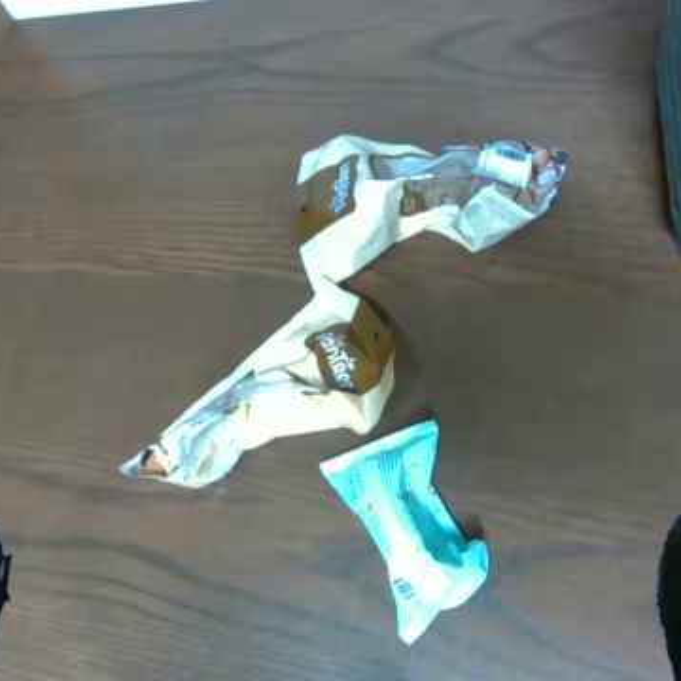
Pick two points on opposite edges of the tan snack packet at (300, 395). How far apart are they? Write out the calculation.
Real size ≈ 17.7 cm
Endpoints: (204, 485), (383, 320)
Size in pixels = √((383 − 204)² + (485 − 320)²) = 243 px
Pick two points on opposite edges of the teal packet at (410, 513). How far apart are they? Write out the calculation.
Real size ≈ 11.3 cm
Endpoints: (376, 441), (454, 605)
Size in pixels = √((454 − 376)² + (605 − 441)²) = 182 px
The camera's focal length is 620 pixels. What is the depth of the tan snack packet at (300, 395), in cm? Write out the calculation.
Depth = focal length × real size ÷ size in pixels = 620 × 17.7 ÷ 243 = 45.2 cm
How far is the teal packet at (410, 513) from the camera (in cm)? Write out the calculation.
Depth = focal length × real size ÷ size in pixels = 620 × 11.3 ÷ 182 = 38.5 cm
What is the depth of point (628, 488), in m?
0.40
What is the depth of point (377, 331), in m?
0.45
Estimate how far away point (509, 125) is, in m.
0.53
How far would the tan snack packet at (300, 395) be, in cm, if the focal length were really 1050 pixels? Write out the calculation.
Depth = focal length × real size ÷ size in pixels = 1050 × 17.7 ÷ 243 = 76.5 cm
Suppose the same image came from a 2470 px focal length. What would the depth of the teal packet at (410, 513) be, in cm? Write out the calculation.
Depth = focal length × real size ÷ size in pixels = 2470 × 11.3 ÷ 182 = 153.4 cm
